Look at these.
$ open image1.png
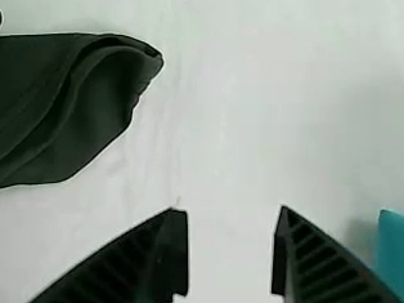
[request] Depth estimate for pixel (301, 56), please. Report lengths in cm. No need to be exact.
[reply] 28 cm
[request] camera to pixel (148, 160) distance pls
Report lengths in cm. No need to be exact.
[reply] 28 cm
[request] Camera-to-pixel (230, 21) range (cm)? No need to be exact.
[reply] 28 cm
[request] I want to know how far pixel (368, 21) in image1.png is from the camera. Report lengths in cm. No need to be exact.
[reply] 28 cm
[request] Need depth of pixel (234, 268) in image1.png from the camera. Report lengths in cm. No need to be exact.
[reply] 28 cm
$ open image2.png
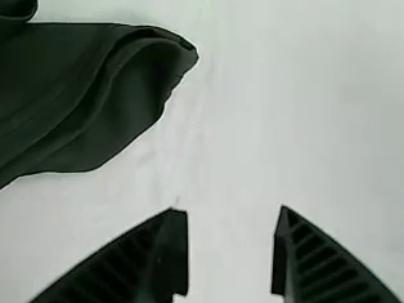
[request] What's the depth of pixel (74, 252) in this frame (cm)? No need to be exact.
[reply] 28 cm
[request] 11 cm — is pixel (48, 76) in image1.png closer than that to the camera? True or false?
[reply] False
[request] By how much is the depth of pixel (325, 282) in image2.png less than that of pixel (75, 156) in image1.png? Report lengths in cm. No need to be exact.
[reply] 17 cm
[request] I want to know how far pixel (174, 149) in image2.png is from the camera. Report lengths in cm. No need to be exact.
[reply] 28 cm
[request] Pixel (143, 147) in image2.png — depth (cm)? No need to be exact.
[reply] 28 cm
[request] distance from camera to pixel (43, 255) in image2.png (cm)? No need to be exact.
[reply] 28 cm
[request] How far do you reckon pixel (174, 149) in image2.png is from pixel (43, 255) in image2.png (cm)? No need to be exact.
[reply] 8 cm
